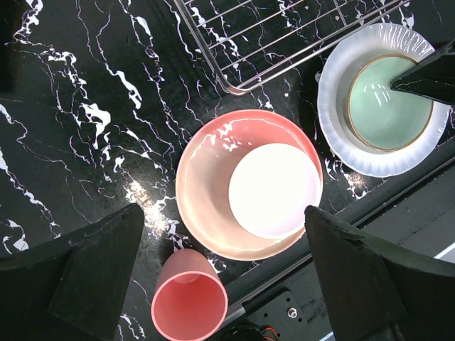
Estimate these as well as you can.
Sideways, where's the pale green bowl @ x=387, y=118 compared to the fingertips?

Right 22.8 centimetres

What's the fingertip-to-target distance if the target is the white plate @ x=379, y=39?

36.6 centimetres

State the distance between the gripper fingertips and the pink tumbler.

23.3 centimetres

Tool tip moves 50 centimetres along its heading. Still short of the pale green bowl afterwards?

Nope

